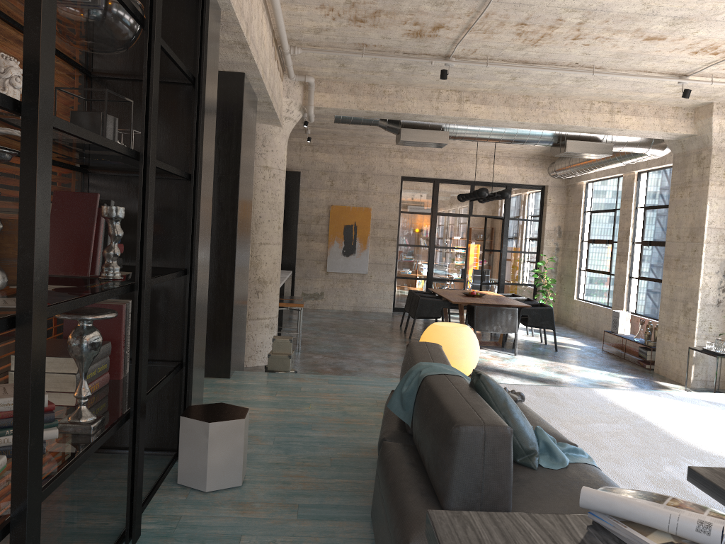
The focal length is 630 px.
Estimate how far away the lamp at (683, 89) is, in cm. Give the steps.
Edge pixels: (683, 77), (688, 98)
Physical size ~ 23.7 cm
Size in pixels = sqrt((688 - 683)**2 + (98 - 77)**2) = 22 px
Depth = focal length * physical size / size in pixels = 630 * 23.7 / 22 = 678.7 cm
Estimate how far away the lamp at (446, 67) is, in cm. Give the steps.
Edge pixels: (448, 57), (443, 80)
Physical size ~ 24.7 cm
Size in pixels = sqrt((448 - 443)**2 + (80 - 57)**2) = 24 px
Depth = focal length * physical size / size in pixels = 630 * 24.7 / 24 = 648.4 cm
